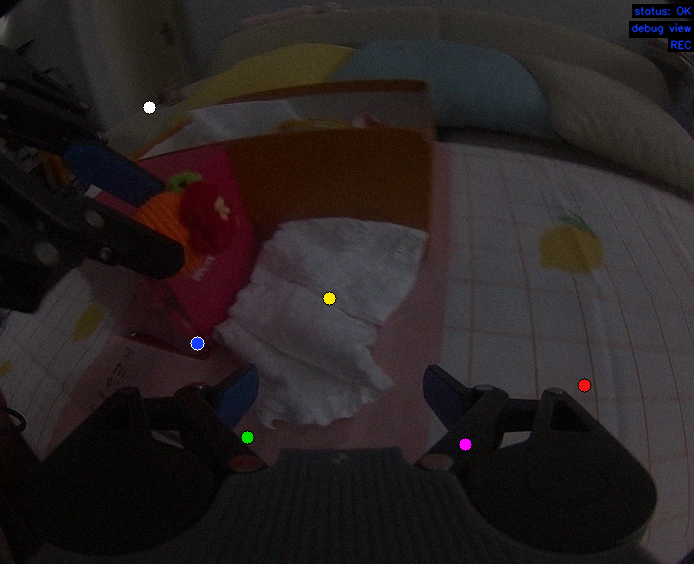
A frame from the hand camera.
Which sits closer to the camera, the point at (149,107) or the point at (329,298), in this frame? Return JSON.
{"value": "point at (329,298)"}
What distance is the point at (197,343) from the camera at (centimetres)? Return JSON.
{"value_cm": 22.3}
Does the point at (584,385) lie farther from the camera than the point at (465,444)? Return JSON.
{"value": true}
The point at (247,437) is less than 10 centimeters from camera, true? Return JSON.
{"value": false}
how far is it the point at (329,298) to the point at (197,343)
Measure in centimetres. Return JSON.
{"value_cm": 10.4}
